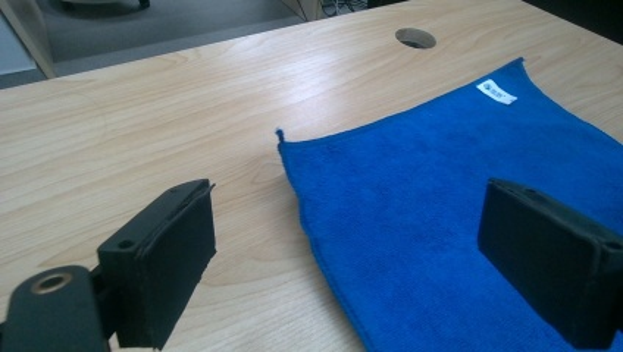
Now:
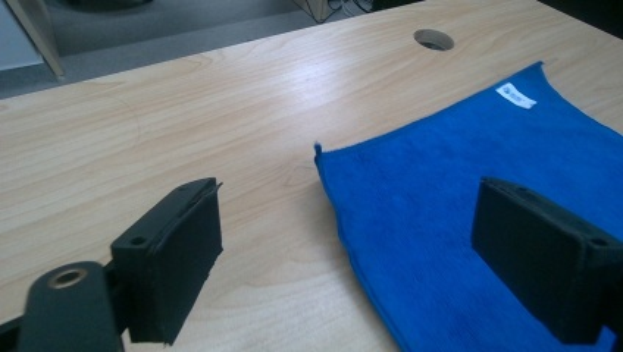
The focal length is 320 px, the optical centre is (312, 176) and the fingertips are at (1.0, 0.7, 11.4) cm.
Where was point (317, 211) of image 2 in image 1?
[283, 208]
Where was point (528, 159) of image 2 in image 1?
[506, 154]
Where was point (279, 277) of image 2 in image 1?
[239, 277]
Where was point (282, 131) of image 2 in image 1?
[253, 128]
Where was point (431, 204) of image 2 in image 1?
[401, 197]
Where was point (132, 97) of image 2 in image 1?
[102, 95]
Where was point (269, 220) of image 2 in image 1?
[233, 218]
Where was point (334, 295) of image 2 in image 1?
[295, 295]
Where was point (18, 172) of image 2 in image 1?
out of view
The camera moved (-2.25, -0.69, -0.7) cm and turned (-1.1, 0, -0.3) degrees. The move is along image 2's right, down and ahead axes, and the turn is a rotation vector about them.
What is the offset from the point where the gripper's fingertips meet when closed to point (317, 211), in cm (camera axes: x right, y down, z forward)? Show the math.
Same point in image 1: (283, 208)
Lens distortion: small
With the camera's turn undone = (283, 208) rotated by (1.1, 0, 0.3) degrees = (283, 202)
Disparity in x = 283 − 317 = -34 px
Pixels from centre = 283 − 312 = -29 px
Depth = (focal length × move right − pixels from centre × move ahead) / disparity = (320 × (-2.25) − (-29) × (-0.7)) / (-34) = (-720 − 20.3) / (-34) = -740.3 / (-34) = 21.8 cm
Right of the camera = (x − centre x) × depth / focal length = (317 − 312) × 21.8 / 320 = 0.3 cm
Down from the camera = (y − centre y) × depth / focal length = (211 − 176) × 21.8 / 320 = 2.4 cm
Offset = (right, down, depth) − fingertips = (0.3, 2.4, 21.8) − (1.0, 0.7, 11.4) = (-0.7, 1.7, 10.4) cm
Would the fingertips close on that exact spot? no
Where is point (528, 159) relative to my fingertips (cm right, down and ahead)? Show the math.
Same point in image 1: (506, 154)
Lens distortion: small
With the camera's turn undone = (506, 154) rotated by (1.1, 0, 0.3) degrees = (506, 149)
Disparity in x = 506 − 528 = -22 px
Pixels from centre = 506 − 312 = 194 px
Depth = (focal length × move right − pixels from centre × move ahead) / disparity = (320 × (-2.25) − 194 × (-0.7)) / (-22) = (-720 − (-135.8)) / (-22) = -584.2 / (-22) = 26.6 cm
Right of the camera ≈ 18.2 cm
Down from the camera ≈ -1.4 cm
Offset = (right, down, depth) − fingertips = (18.2, -1.4, 26.6) − (1.0, 0.7, 11.4) = (17.2, -2.1, 15.2) cm
Would the fingertips close on that exact spot? no
